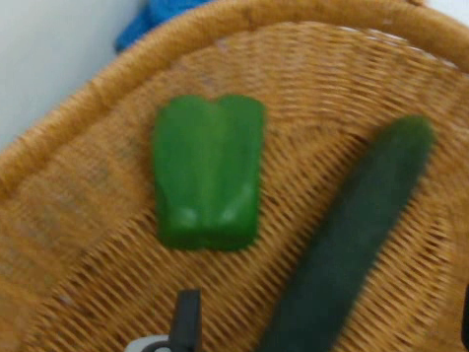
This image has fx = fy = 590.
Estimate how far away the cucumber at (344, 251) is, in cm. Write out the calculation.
Physical size ≈ 3.4 cm
Edges: (314, 236), (372, 266)
Size in the image = √((372 - 314)² + (266 - 236)²) = 65 px
Depth = focal length × physical size / size in the image = 590 × 3.4 / 65 = 30.9 cm
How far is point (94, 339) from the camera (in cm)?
33.4
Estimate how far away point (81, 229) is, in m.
0.348
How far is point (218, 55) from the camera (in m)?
0.349
